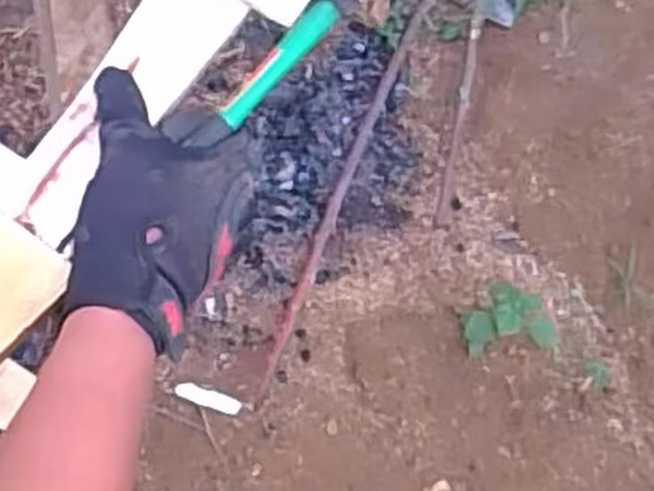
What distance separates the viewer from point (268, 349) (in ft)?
4.712

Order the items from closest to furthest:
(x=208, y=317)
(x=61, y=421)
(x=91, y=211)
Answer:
(x=61, y=421) → (x=91, y=211) → (x=208, y=317)

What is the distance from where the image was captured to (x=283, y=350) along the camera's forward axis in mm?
1440

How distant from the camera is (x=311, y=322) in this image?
148.0 centimetres

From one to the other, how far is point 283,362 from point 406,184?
1.417ft

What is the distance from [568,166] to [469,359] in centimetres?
43.4

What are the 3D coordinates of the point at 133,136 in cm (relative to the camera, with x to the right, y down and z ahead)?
(-10.2, -5.8, 48.7)

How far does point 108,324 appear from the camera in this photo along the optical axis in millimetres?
425

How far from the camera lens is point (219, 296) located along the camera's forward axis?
4.824 ft

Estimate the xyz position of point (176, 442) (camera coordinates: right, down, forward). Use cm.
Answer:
(-22.2, 29.0, 136.6)

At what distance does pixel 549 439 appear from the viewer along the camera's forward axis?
154.5cm

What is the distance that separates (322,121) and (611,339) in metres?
0.624

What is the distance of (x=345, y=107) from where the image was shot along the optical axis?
1.704 meters

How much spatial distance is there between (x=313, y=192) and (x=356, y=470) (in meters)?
0.474

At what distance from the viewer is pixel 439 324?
1.573m

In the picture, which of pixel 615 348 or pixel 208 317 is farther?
pixel 615 348

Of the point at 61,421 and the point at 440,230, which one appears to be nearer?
the point at 61,421

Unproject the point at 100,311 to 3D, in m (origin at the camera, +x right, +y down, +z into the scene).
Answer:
(-0.106, 0.031, 0.429)

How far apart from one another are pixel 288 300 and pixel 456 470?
367mm

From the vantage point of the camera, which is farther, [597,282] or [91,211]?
[597,282]

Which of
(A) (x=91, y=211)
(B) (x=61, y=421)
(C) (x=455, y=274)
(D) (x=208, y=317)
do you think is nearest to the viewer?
(B) (x=61, y=421)

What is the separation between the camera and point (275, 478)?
1363mm

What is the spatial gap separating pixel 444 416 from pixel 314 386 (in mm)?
219
